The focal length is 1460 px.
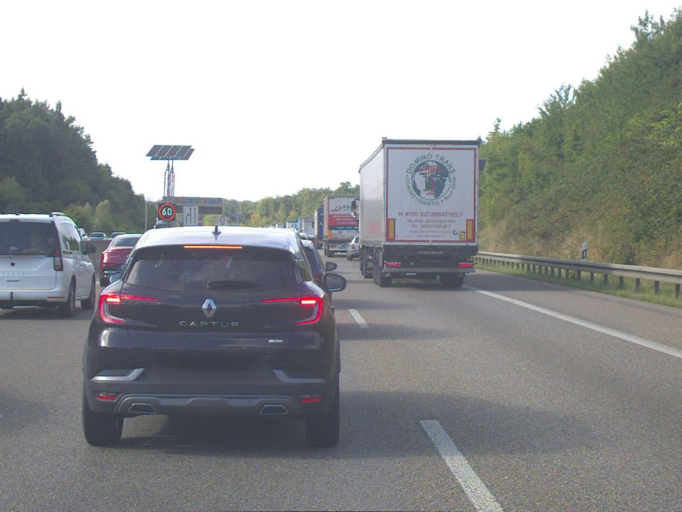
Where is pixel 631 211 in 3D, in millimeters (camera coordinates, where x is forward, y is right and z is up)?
(59386, 11764, 1789)

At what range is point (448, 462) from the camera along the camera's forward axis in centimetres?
983

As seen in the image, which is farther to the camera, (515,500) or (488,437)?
(488,437)

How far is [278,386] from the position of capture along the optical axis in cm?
952

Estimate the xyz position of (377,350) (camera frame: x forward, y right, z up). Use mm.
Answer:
(19048, 476, -1221)

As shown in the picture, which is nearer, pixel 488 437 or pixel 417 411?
pixel 488 437

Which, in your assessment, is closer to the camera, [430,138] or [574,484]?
[574,484]

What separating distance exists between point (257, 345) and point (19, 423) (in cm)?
291

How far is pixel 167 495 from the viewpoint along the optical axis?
8.57m

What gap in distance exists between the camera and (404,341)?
67.6 feet

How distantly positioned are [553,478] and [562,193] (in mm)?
68710

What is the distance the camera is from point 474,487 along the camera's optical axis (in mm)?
8894

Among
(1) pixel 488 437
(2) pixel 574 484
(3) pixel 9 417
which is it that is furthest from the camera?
(3) pixel 9 417

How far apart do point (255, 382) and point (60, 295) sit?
15.7 metres

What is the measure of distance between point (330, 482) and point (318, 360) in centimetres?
85

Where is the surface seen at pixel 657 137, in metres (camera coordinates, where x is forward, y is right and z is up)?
(73.52, 15.90, 5.93)

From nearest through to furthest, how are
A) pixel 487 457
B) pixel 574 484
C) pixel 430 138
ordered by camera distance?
pixel 574 484
pixel 487 457
pixel 430 138

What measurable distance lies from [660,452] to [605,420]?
1.95 m

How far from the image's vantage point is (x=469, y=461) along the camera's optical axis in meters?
9.81

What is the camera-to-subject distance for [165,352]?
9.38 meters

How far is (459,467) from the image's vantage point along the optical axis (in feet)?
31.7

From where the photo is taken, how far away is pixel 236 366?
377 inches

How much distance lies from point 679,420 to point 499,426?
1.64m
